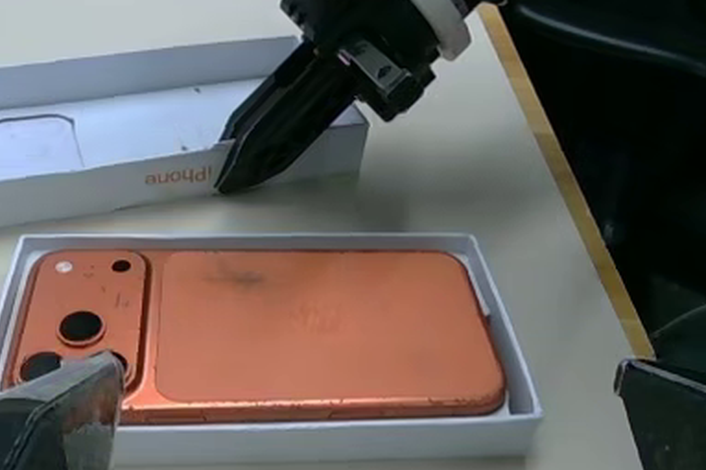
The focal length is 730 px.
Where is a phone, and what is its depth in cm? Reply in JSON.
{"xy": [220, 334], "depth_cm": 24.3}
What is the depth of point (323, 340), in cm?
24.6
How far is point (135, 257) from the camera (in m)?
0.267
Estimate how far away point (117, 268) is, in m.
0.266
